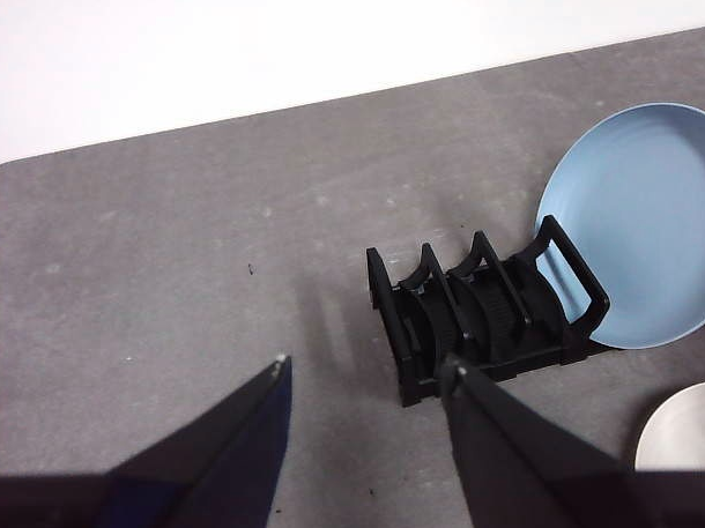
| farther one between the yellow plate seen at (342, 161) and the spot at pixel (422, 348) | Not in frame |
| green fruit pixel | Not in view |
| the counter seen at (164, 255) camera range | 596 millimetres |
